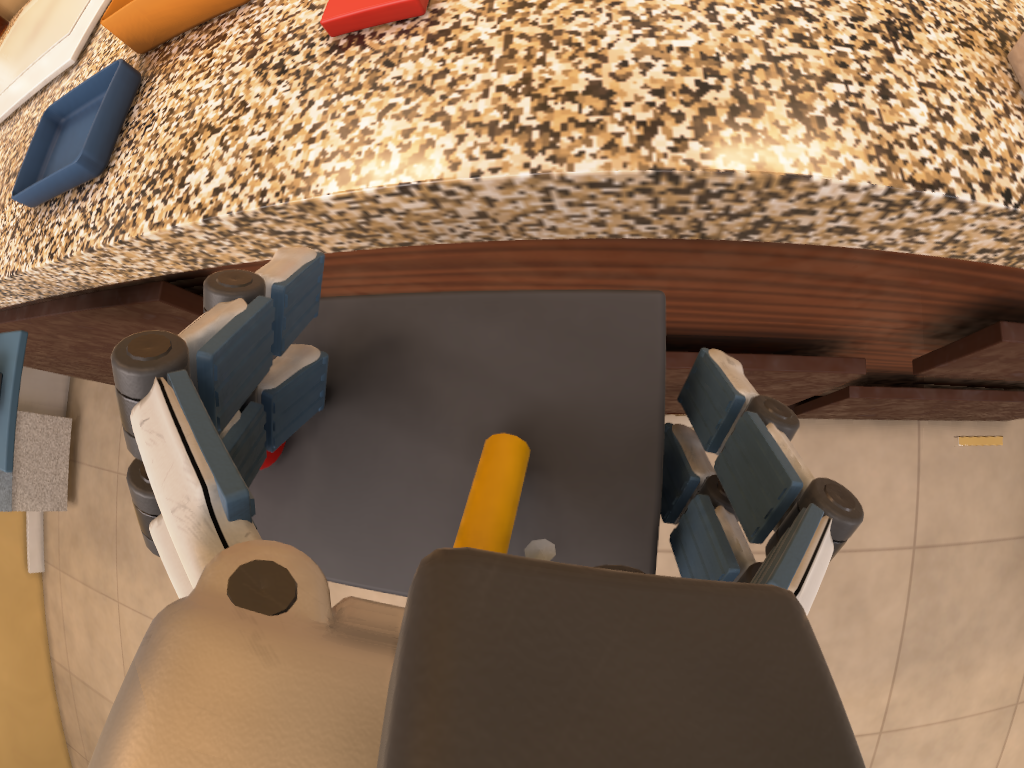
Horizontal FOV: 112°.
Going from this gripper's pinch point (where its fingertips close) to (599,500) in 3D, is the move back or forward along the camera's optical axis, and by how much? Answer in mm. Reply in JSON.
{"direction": "back", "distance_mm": 18}

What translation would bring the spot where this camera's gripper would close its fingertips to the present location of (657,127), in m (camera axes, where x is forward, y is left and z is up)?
(0.025, -0.058, 0.094)

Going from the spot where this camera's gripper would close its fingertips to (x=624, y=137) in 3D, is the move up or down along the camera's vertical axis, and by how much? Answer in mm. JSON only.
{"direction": "up", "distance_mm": 90}

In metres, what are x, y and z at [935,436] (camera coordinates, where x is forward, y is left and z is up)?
(0.892, -0.935, -0.116)

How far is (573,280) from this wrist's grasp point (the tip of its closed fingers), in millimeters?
278

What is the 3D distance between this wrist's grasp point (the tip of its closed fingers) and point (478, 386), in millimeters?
9

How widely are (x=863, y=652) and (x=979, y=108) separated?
1.149 m

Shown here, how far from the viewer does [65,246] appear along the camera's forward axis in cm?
25.9

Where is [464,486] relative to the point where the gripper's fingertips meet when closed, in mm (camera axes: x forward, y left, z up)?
(-9, 10, -29)

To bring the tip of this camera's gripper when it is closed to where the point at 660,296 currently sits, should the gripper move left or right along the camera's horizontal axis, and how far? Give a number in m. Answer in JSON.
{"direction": "right", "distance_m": 0.043}

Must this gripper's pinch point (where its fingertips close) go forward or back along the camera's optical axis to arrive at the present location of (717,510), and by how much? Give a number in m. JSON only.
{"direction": "back", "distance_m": 0.020}

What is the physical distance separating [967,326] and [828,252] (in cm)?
27.5

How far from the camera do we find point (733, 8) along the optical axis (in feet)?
0.577

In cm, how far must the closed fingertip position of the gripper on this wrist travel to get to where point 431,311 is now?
2.8

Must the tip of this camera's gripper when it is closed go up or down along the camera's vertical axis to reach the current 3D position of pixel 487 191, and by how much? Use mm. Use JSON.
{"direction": "up", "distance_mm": 74}

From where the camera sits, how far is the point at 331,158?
8.15 inches

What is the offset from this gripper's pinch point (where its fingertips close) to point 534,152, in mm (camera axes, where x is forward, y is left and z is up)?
(35, -12, 86)

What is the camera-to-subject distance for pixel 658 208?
20.0 centimetres

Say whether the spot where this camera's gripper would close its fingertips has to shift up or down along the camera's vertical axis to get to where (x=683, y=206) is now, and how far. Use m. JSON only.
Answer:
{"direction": "up", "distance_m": 0.070}

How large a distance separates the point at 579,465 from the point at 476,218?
0.436 feet
